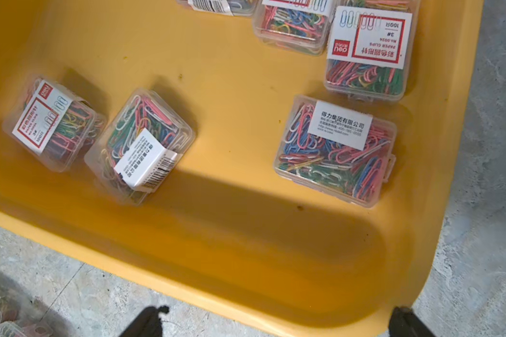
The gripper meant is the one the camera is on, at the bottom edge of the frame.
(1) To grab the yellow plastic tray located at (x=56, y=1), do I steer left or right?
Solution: Left
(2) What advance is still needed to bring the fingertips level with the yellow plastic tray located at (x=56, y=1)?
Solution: Around 26 centimetres
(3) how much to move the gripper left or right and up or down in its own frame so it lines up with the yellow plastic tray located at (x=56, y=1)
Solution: 20 centimetres left, 6 centimetres up
